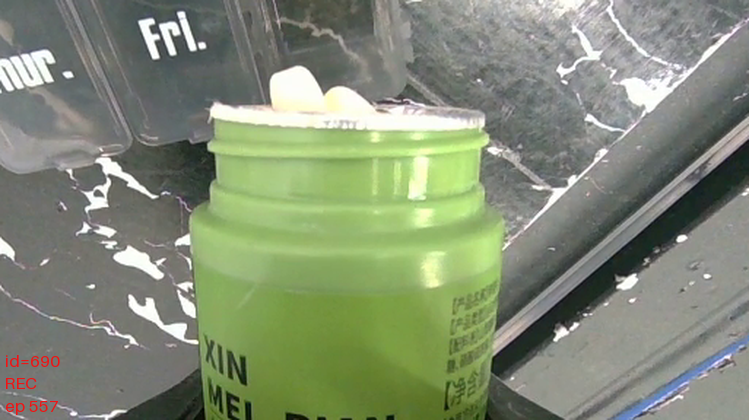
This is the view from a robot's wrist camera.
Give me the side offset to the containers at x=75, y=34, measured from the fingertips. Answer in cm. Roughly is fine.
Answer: Best guess: 5cm to the left.
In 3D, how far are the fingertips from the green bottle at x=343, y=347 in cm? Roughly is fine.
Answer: The gap is 7cm.
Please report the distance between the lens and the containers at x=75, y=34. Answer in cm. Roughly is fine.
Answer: It's about 10cm away.
